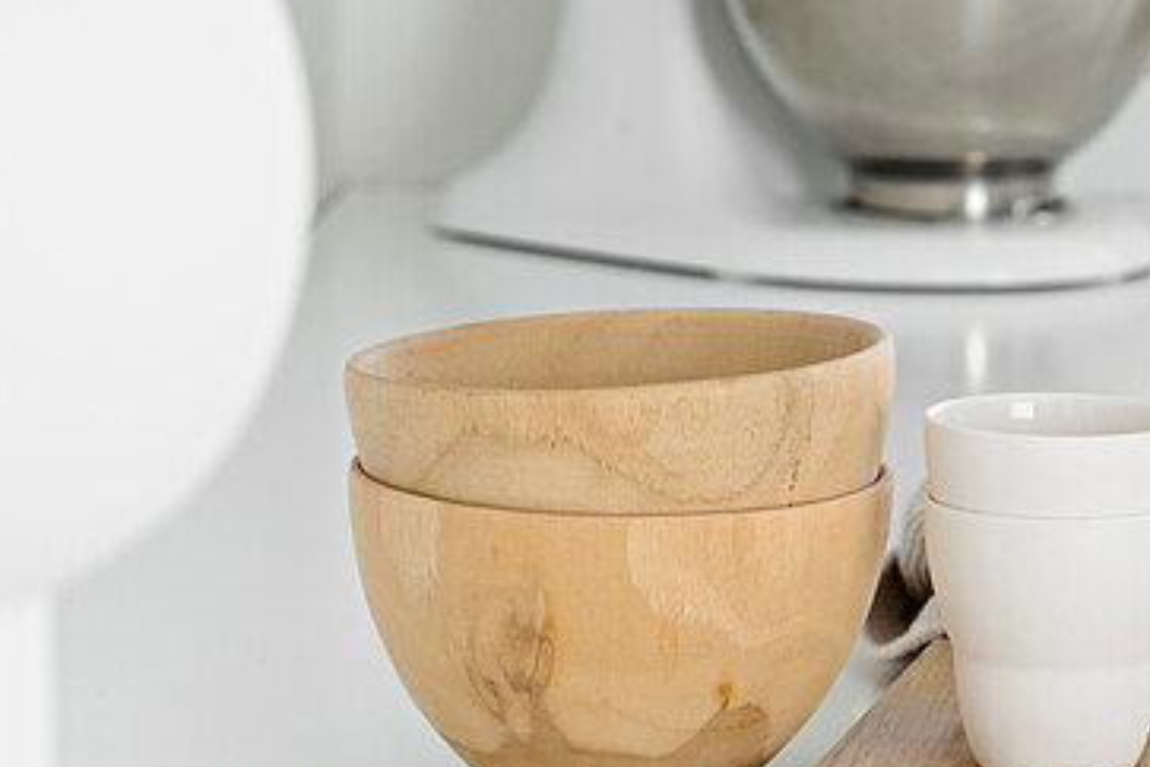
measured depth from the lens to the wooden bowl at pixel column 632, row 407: 1.7 metres
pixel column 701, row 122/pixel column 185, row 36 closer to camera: Pixel column 185, row 36
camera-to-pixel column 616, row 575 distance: 1.7 metres
